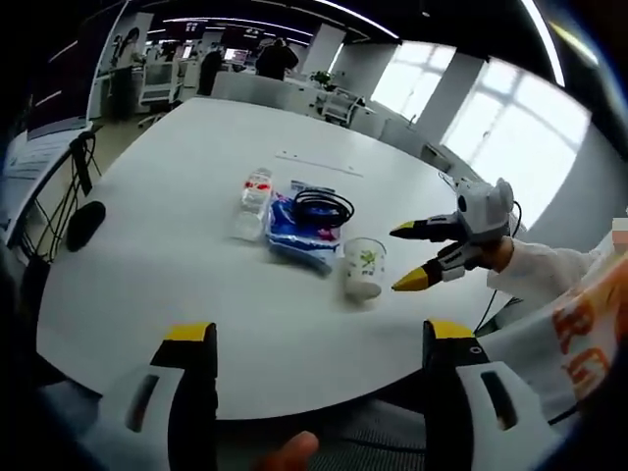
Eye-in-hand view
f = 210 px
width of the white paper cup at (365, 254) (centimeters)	5.7
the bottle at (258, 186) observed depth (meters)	0.327
